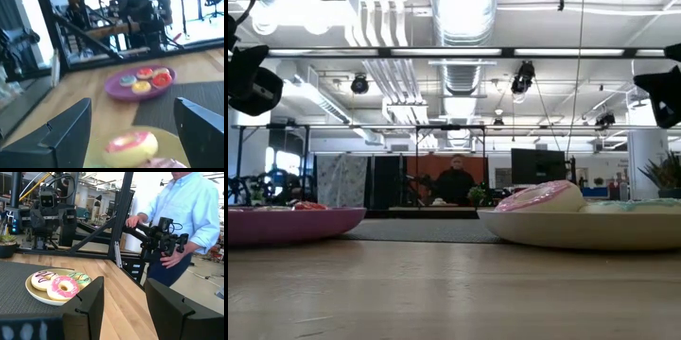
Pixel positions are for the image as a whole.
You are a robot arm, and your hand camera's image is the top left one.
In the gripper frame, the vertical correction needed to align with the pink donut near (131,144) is 126 mm down.
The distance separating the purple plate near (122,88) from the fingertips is 436 mm.
